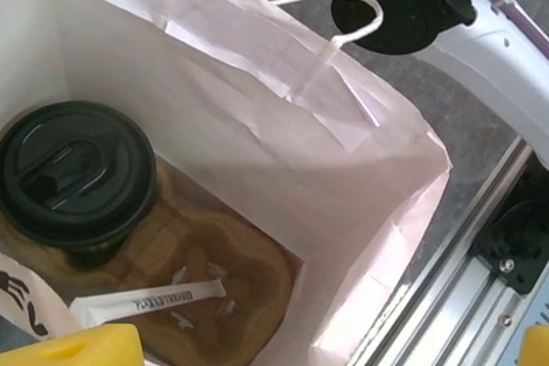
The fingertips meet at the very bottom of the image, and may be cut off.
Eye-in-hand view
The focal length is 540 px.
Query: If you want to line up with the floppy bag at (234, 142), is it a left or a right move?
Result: left
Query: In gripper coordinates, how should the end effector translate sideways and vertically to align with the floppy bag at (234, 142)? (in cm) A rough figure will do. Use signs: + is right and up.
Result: (-6, -6)
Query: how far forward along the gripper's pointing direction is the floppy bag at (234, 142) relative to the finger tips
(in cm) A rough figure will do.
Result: 22
